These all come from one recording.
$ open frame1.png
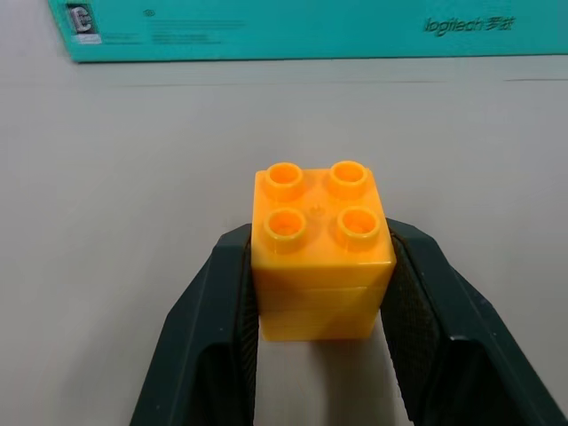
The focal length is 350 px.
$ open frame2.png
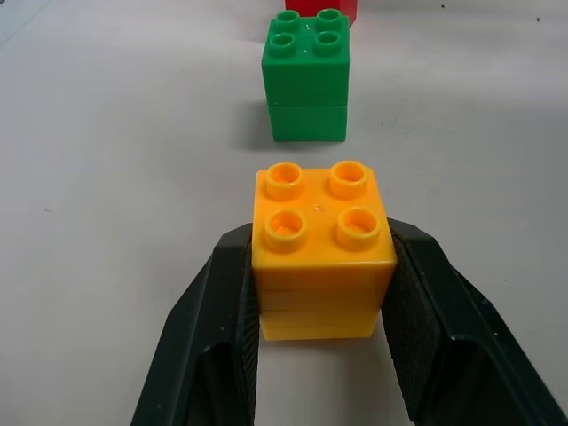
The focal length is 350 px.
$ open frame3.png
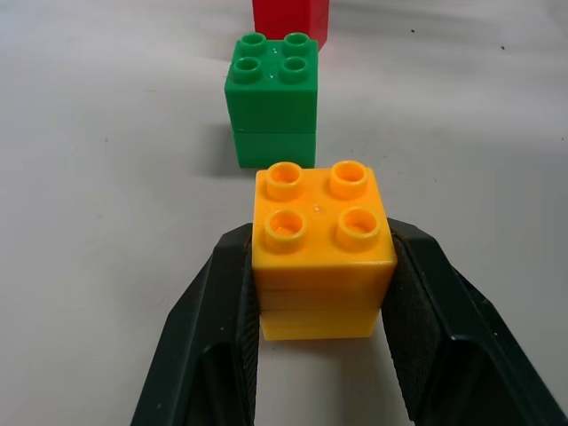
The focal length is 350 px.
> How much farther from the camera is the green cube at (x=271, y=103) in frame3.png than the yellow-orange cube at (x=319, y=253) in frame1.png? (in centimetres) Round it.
4 cm
